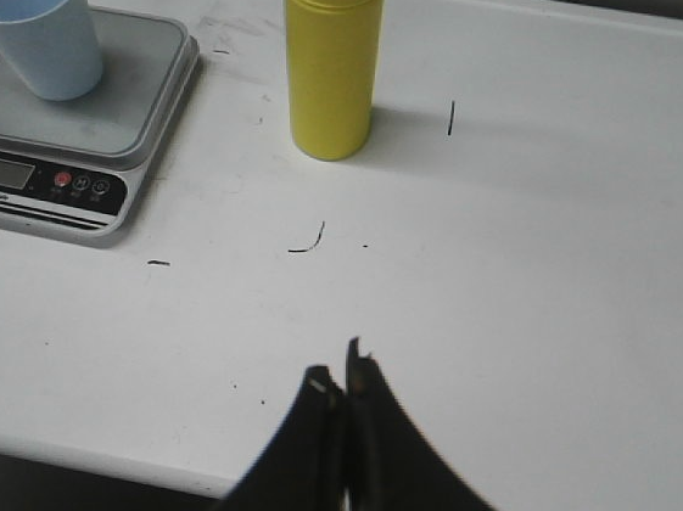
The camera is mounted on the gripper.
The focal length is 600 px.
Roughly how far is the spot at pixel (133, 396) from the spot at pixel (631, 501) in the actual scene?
Approximately 30.4 cm.
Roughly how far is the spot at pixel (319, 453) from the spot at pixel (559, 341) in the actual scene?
Approximately 35.7 cm.
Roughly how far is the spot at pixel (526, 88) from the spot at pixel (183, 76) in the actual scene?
Approximately 28.9 cm.
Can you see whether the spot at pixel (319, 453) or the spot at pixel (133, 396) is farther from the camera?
The spot at pixel (133, 396).
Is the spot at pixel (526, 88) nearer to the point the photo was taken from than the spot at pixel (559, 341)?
No.
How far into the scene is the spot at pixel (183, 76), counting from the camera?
Approximately 48.0 cm.
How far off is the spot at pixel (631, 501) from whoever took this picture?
Approximately 35.6 cm.
